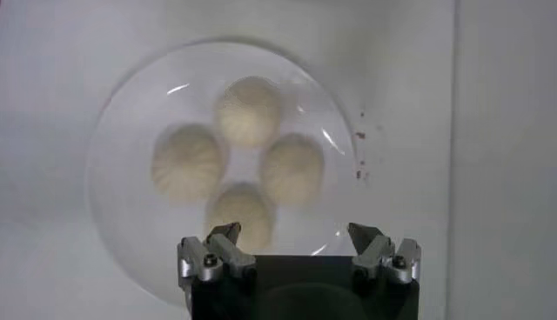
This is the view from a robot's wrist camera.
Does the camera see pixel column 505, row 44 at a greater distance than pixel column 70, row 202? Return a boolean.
True
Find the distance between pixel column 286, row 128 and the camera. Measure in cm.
35.2 centimetres.
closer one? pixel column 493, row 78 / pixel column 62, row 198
Pixel column 62, row 198.
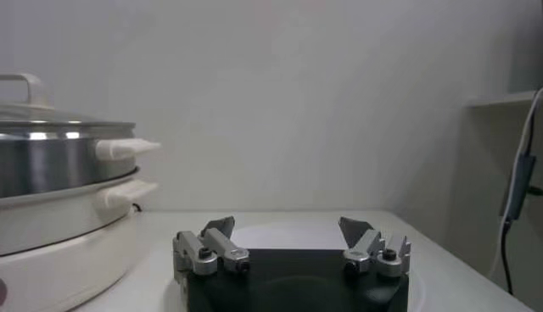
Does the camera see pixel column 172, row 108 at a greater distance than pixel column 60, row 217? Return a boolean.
True
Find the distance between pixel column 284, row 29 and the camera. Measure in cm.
65.4 centimetres.
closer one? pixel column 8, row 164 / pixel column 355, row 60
Pixel column 8, row 164.
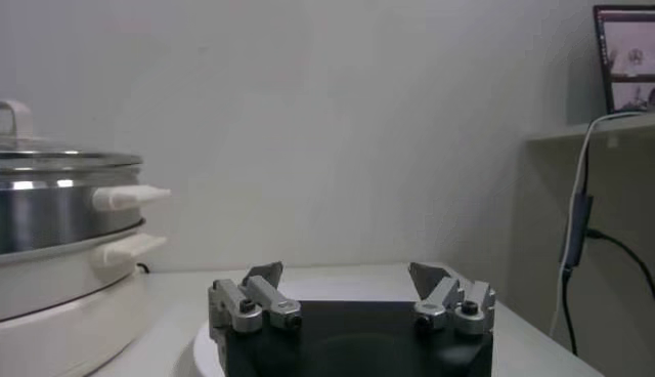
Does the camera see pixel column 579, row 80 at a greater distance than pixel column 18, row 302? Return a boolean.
True
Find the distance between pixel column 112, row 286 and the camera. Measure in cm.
37.5 centimetres.
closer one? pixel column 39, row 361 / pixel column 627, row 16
Pixel column 39, row 361.
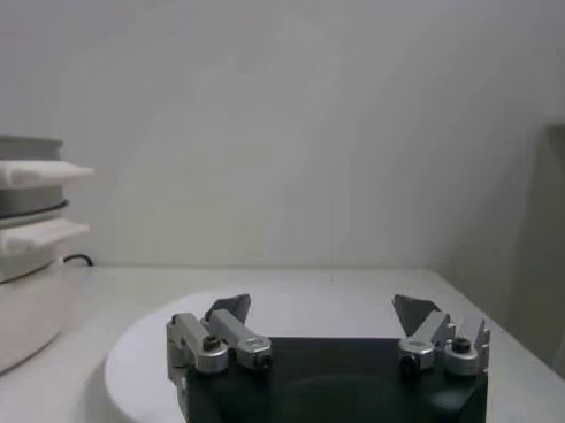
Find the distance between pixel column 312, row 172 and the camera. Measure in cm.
67.3 centimetres.
